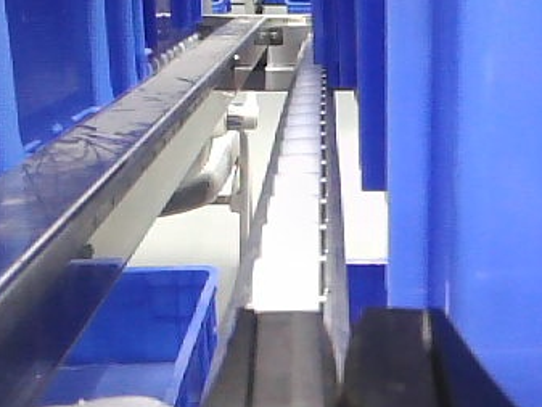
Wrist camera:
Estimate how far from the lens the surface at [463, 110] is. A rough figure will do.
Answer: The surface at [463, 110] sits about 17 cm away.
At what distance from the camera does the steel rail located at [36, 240] appear? A rough figure will do.
Answer: It's about 24 cm away.
camera to the surface at [219, 402] distance pls
A rough figure will do.
Answer: Depth: 9 cm.
Give me the depth of the surface at [436, 90]. A rough figure will do.
Answer: Close to 18 cm.
Which lies at a shorter distance from the camera: the surface at [71, 0] or the surface at [37, 250]?
Answer: The surface at [37, 250] is the nearer one.
How far into the scene is the surface at [50, 346], counting from the camera? A rough figure will do.
Answer: The surface at [50, 346] sits about 27 cm away.
